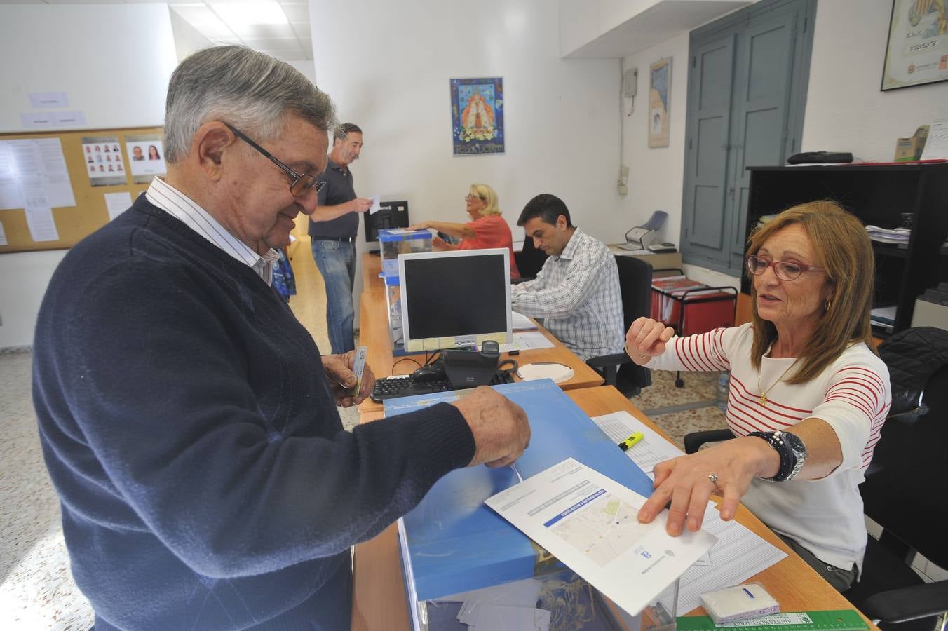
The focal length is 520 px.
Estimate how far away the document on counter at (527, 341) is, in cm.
221.3
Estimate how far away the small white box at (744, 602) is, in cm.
79.4
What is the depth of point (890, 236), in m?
2.307
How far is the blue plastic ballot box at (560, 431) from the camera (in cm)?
65.8
